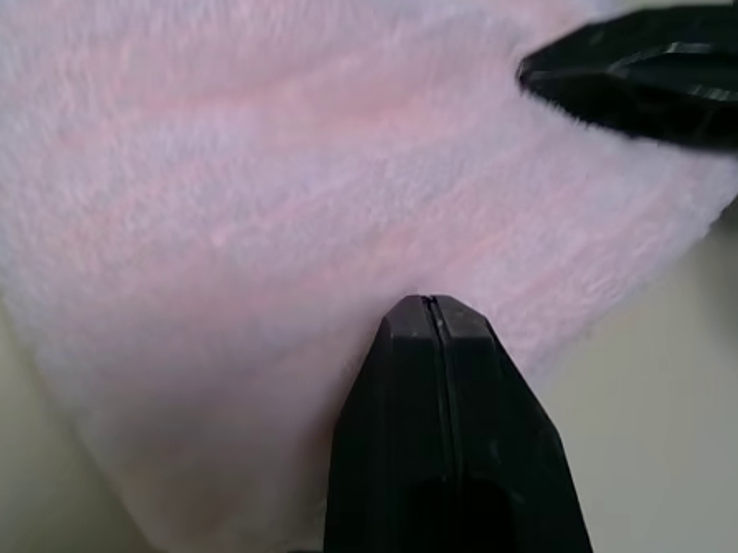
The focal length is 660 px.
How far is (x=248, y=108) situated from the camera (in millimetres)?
131

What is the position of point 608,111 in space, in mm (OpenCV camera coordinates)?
(56, -39, 151)

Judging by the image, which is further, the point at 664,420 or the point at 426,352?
the point at 664,420

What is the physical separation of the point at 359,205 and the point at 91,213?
1.95 inches

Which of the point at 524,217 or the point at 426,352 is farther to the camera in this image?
the point at 524,217

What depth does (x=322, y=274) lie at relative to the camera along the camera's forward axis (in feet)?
0.405

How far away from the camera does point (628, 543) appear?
139mm

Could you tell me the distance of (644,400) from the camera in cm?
15.8

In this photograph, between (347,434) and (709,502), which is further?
(709,502)

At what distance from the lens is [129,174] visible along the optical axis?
0.117m

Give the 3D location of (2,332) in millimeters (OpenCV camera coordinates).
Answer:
(-76, 12, 134)

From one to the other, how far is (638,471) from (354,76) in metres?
0.109

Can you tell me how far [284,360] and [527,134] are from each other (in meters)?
0.075

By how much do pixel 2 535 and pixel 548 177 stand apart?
0.127m

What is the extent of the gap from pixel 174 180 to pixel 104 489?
5.9 centimetres

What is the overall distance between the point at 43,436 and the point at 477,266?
0.091m

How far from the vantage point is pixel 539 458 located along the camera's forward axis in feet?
0.259

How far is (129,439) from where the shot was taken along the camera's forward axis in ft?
0.342

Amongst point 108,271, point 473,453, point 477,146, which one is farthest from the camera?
point 477,146

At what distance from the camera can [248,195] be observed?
0.407ft

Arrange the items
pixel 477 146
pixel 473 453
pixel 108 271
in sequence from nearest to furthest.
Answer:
pixel 473 453 → pixel 108 271 → pixel 477 146

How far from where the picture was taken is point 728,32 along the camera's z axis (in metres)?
0.144

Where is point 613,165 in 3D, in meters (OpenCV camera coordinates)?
(0.055, -0.025, 0.147)
